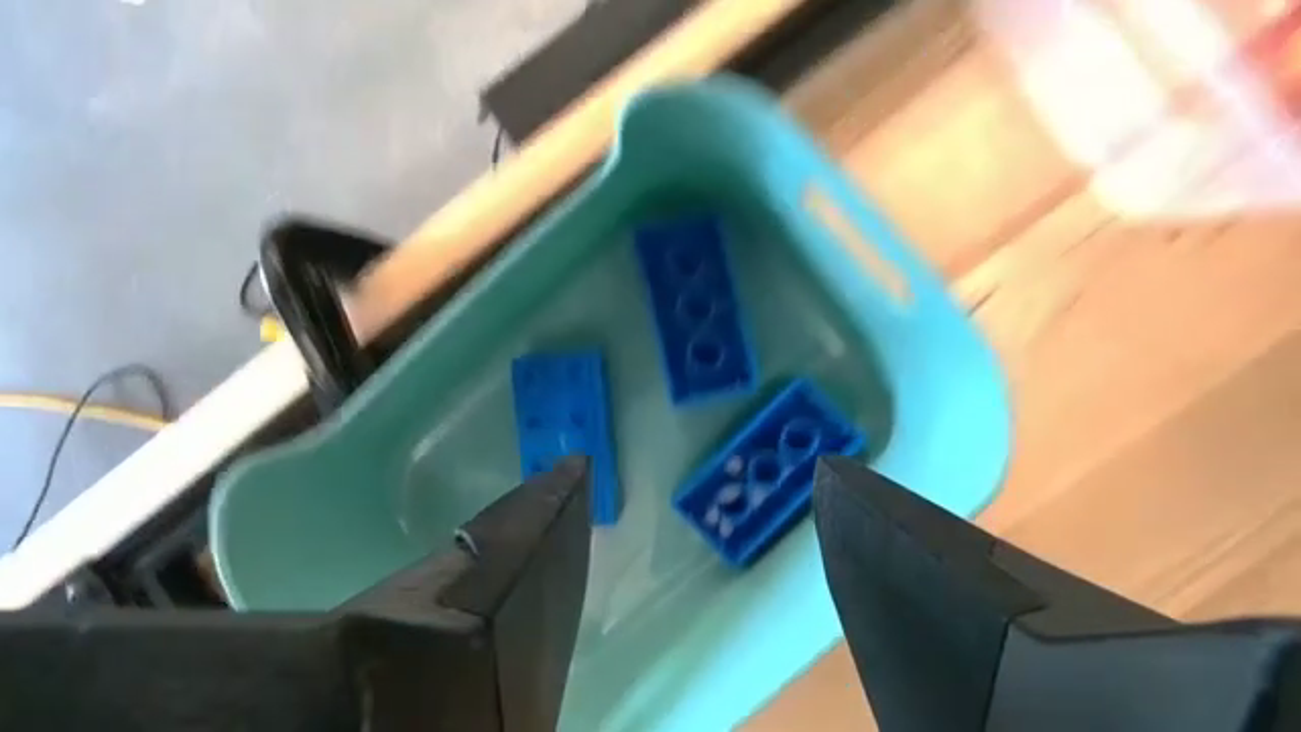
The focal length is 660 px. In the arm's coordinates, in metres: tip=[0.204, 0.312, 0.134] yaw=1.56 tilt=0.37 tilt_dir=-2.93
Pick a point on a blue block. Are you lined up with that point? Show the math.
Blue block: at (742, 499)
Going straight down, the gripper lands at: (714, 425)
Error right in the image ≈ 0.010 m
Error up in the image ≈ -0.025 m
Image right, in the arm's axes = (cos(yaw), sin(yaw)) = (cos(1.56), sin(1.56)) = (0.011, 1.000)
Image up, in the arm's axes = (-sin(yaw), cos(yaw)) = (-1.000, 0.011)
Move = error right * image right + error up * image up = 0.010 * (0.011, 1.000) + (-0.025) * (-1.000, 0.011) = (0.025, 0.010) m
New position = tip + move = (0.204, 0.312) + (0.025, 0.010) = (0.229, 0.322) m
Length of the move = sqrt(0.025^2 + 0.010^2) = 0.027 m
Lined up (within 0.02 m)? 0.027 >= 0.02, so no
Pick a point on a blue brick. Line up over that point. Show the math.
Blue brick: at (706, 354)
Going straight down, the gripper lands at: (714, 425)
Error right in the image ≈ -0.002 m
Error up in the image ≈ 0.026 m
Image right, in the arm's axes = (cos(yaw), sin(yaw)) = (cos(1.56), sin(1.56)) = (0.011, 1.000)
Image up, in the arm's axes = (-sin(yaw), cos(yaw)) = (-1.000, 0.011)
Move = error right * image right + error up * image up = -0.002 * (0.011, 1.000) + 0.026 * (-1.000, 0.011) = (-0.026, -0.002) m
New position = tip + move = (0.204, 0.312) + (-0.026, -0.002) = (0.178, 0.310) m
Length of the move = sqrt((-0.026)^2 + (-0.002)^2) = 0.026 m
Lined up already (within 0.02 m)? 0.026 >= 0.02, so no
